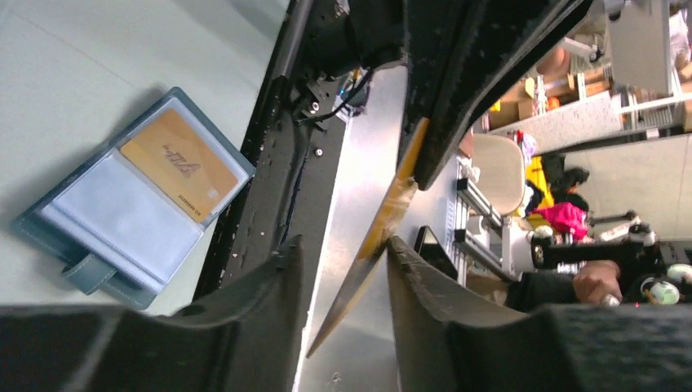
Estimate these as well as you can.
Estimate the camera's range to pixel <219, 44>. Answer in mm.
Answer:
351
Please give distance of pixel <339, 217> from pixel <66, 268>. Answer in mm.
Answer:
288
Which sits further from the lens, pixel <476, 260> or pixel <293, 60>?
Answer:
pixel <476, 260>
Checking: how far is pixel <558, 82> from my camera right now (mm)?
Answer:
3856
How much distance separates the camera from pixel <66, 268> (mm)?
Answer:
236
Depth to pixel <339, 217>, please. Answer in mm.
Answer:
461
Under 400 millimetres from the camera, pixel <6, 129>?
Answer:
Yes.
